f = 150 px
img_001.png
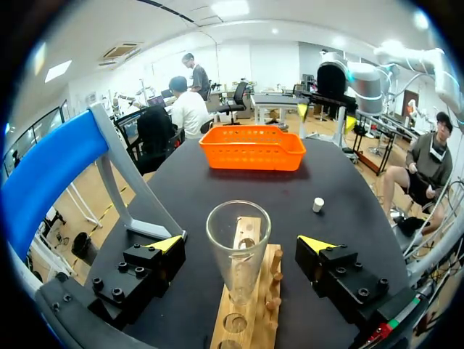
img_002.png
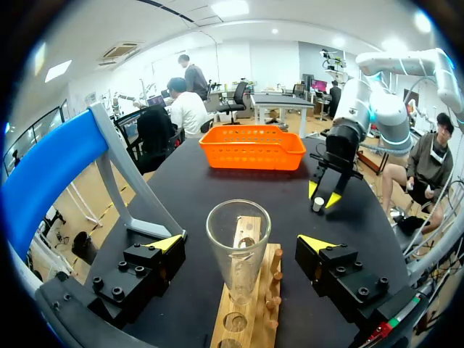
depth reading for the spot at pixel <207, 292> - 190 mm
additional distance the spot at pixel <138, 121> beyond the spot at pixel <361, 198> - 622 mm
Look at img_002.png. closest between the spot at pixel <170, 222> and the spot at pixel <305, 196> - The spot at pixel <170, 222>
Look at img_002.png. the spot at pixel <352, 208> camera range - 294 mm
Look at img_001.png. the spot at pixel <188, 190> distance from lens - 393 mm
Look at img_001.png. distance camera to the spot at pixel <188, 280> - 206 mm
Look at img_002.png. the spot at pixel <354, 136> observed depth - 223 mm
